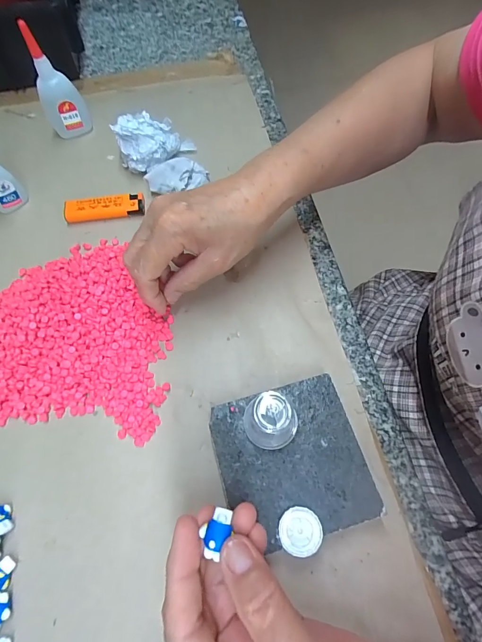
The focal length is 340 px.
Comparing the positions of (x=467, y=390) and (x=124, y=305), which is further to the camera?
(x=124, y=305)

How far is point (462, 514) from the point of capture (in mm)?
274

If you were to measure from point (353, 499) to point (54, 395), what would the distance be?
235mm

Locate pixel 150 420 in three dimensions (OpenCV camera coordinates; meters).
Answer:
(-0.070, 0.077, 0.260)

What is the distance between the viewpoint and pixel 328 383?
25.4 centimetres

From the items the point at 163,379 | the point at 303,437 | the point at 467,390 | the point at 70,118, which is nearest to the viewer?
the point at 467,390

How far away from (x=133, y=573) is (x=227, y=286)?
22.8 centimetres

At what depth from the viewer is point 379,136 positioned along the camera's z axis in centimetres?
28.7

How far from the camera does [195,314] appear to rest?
0.996ft

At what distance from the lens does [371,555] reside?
22.0 cm

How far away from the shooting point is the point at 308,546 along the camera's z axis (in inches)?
8.20

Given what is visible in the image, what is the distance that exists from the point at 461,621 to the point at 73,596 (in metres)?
0.249

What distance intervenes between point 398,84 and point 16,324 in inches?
14.86

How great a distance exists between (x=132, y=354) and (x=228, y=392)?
0.283ft

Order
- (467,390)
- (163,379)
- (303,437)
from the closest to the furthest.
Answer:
1. (467,390)
2. (303,437)
3. (163,379)

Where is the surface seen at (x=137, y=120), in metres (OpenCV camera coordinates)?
(-0.113, -0.219, 0.367)

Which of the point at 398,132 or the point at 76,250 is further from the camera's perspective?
the point at 76,250

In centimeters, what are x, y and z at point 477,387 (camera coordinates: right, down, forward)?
(14.1, 4.0, 20.1)

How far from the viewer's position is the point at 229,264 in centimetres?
25.9

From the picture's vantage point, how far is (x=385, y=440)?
0.854ft

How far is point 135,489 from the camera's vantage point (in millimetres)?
243

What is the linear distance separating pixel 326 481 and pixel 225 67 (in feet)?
1.767

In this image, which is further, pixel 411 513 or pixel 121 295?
pixel 121 295
